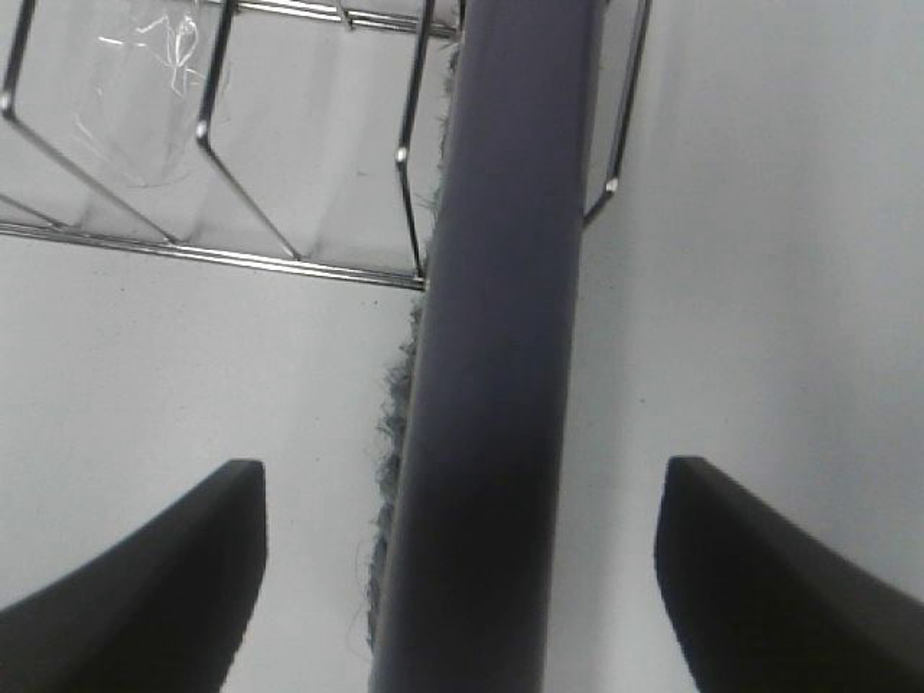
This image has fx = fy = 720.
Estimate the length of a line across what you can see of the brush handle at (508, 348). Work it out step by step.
True span ≈ 2.9 cm
Endpoints: (420, 340), (570, 354)
Span in pixels = sqrt((570 - 420)^2 + (354 - 340)^2) = 151 px
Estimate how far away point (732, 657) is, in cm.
9.5
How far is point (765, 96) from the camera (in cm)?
24.5
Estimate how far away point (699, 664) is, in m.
0.11
